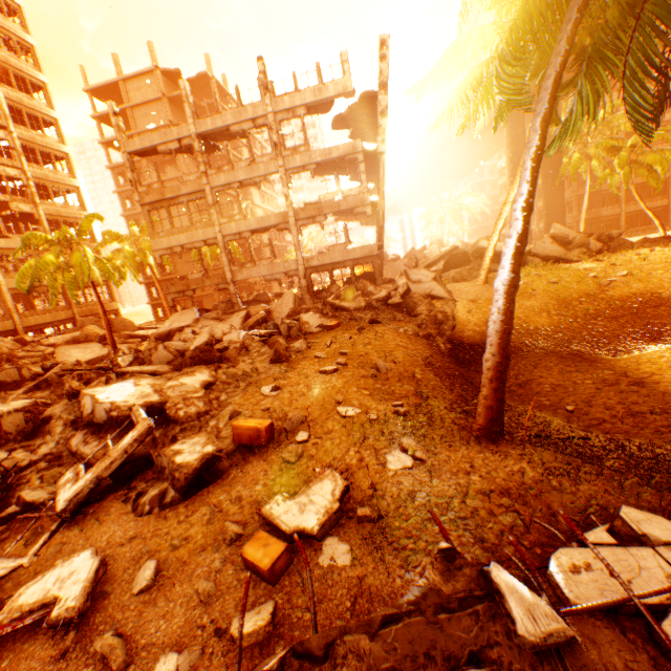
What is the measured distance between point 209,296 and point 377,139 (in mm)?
34925

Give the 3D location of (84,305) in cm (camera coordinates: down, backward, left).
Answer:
(-278, -3120, 2335)

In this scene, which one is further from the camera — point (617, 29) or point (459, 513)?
point (617, 29)

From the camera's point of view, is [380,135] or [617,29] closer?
[617,29]

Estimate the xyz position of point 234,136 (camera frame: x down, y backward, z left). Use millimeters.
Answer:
(-13343, -22531, 6795)

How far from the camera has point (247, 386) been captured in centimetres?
953

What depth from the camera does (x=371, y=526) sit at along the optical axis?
4.25 m

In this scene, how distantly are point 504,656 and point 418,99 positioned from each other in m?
13.9

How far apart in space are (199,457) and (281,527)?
7.16ft

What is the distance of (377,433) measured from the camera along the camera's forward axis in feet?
20.4

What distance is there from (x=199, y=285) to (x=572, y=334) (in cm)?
2161

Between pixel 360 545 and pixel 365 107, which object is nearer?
pixel 360 545

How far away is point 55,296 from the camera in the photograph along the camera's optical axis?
18.7 m

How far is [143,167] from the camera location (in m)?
44.4

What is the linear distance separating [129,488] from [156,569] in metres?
2.49

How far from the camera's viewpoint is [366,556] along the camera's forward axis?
3908mm

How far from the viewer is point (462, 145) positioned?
4562 centimetres

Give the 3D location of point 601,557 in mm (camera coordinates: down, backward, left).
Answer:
(1630, -2467, -1954)

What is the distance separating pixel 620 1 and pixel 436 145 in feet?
144

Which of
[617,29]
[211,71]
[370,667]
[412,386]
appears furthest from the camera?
[211,71]

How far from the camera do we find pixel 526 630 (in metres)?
1.96

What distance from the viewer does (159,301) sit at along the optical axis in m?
48.3

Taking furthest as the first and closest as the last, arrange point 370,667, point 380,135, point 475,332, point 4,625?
point 380,135 > point 475,332 > point 4,625 > point 370,667
